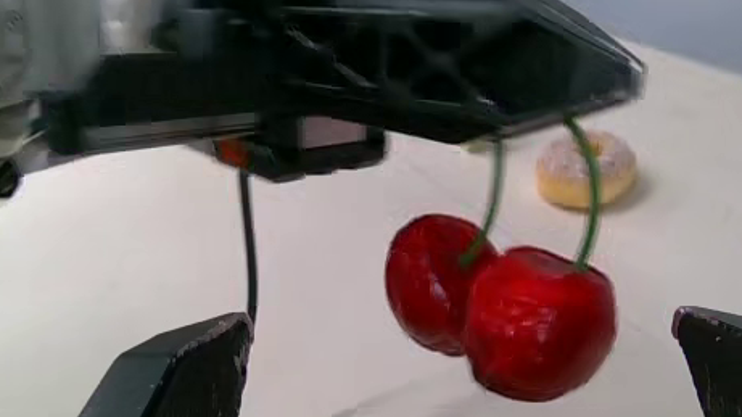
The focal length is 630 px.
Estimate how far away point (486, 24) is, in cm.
9.7
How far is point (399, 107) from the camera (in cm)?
11.1
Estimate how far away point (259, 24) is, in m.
0.126
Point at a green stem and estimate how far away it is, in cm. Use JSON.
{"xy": [475, 248], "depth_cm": 12.9}
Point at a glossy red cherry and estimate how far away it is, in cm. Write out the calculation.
Pixel: (540, 335)
Opposite edges: (466, 309), (612, 345)
Size in the image = sqrt((612 - 466)^2 + (345 - 309)^2) = 150 px
Real size: about 2.5 cm
Depth = focal length * real size / size in the image = 630 * 2.5 / 150 = 10.5 cm
